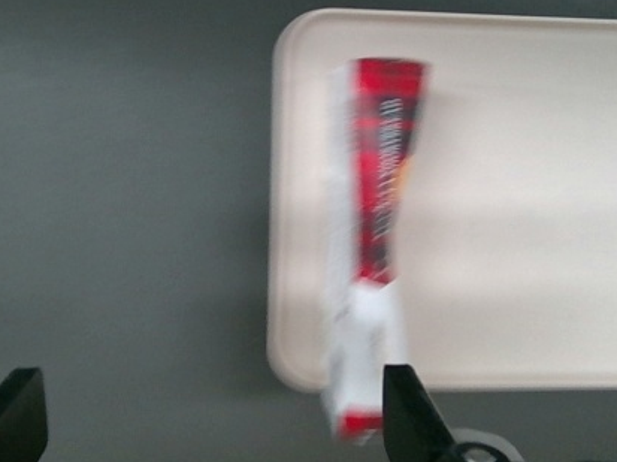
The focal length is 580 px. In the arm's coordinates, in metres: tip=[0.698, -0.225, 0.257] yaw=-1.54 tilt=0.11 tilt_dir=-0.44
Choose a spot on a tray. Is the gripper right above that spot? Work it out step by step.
Tray: pixel (575, 207)
Spot straight below the gripper: (215, 237)
Error right in the image ≈ 0.258 m
Error up in the image ≈ 0.019 m
Image right, in the arm's axes = (cos(yaw), sin(yaw)) = (cos(-1.54), sin(-1.54)) = (0.031, -1.000)
Image up, in the arm's axes = (-sin(yaw), cos(yaw)) = (1.000, 0.031)
Move = error right × image right + error up × image up = 0.258 × (0.031, -1.000) + 0.019 × (1.000, 0.031) = (0.027, -0.257) m
New position = tip + move = (0.698, -0.225) + (0.027, -0.257) = (0.725, -0.482) m
Length of the move = √(0.027² + (-0.257)²) = 0.258 m
Lined up (within 0.02 m)? 0.258 ≥ 0.02, so no
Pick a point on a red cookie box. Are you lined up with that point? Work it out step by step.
Red cookie box: pixel (381, 223)
Spot straight below the gripper: (215, 237)
Error right in the image ≈ 0.105 m
Error up in the image ≈ 0.015 m
Image right, in the arm's axes = (cos(yaw), sin(yaw)) = (cos(-1.54), sin(-1.54)) = (0.031, -1.000)
Image up, in the arm's axes = (-sin(yaw), cos(yaw)) = (1.000, 0.031)
Move = error right × image right + error up × image up = 0.105 × (0.031, -1.000) + 0.015 × (1.000, 0.031) = (0.018, -0.105) m
New position = tip + move = (0.698, -0.225) + (0.018, -0.105) = (0.716, -0.330) m
Length of the move = √(0.018² + (-0.105)²) = 0.107 m
Lined up (within 0.02 m)? 0.107 ≥ 0.02, so no
